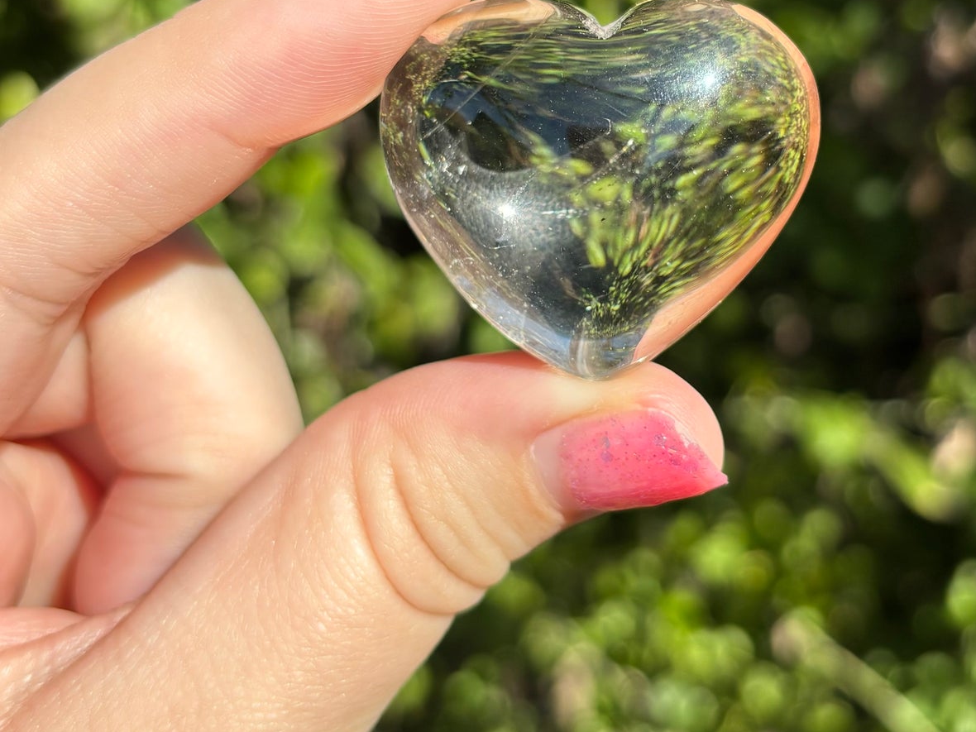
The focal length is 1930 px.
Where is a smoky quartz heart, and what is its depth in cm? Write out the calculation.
Location: (598, 164)
Endpoints: (390, 179), (815, 145)
Size in pixels = √((815 - 390)² + (179 - 145)²) = 426 px
Physical size ≈ 3.8 cm
Distance = focal length · physical size / size in pixels = 1930 · 3.8 / 426 = 17.2 cm
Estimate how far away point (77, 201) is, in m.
0.179
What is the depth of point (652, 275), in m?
0.173
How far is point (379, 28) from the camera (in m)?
0.176
